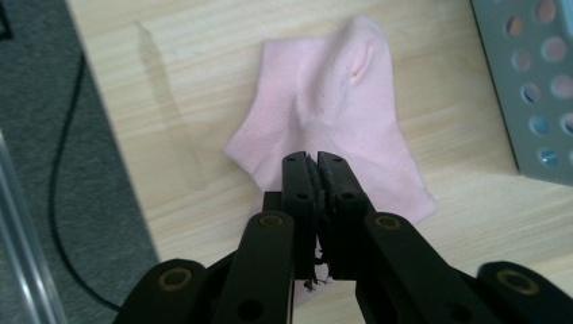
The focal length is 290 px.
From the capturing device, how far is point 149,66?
0.149m

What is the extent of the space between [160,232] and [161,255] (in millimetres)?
13

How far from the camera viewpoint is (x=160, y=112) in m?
0.151

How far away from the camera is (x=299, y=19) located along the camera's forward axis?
5.83 inches

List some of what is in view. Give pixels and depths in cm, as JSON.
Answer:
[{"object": "sock", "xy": [337, 107], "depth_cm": 14.4}]

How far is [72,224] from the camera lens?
79.2 centimetres

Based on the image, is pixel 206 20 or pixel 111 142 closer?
pixel 206 20

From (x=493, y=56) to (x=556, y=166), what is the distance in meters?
0.058

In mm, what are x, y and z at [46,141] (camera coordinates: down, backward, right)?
(-56, -772, -637)

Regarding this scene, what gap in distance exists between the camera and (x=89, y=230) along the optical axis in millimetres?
793

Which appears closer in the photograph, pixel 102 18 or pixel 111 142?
pixel 102 18

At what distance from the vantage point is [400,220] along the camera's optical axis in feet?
0.244

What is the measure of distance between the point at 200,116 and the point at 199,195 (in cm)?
4.1

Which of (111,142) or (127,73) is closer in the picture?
(127,73)

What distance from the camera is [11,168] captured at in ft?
2.543

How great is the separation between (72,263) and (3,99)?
0.472 m

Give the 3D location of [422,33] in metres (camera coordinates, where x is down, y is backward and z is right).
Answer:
(-0.066, -0.149, 0.069)

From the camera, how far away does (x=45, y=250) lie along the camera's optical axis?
2.617 feet
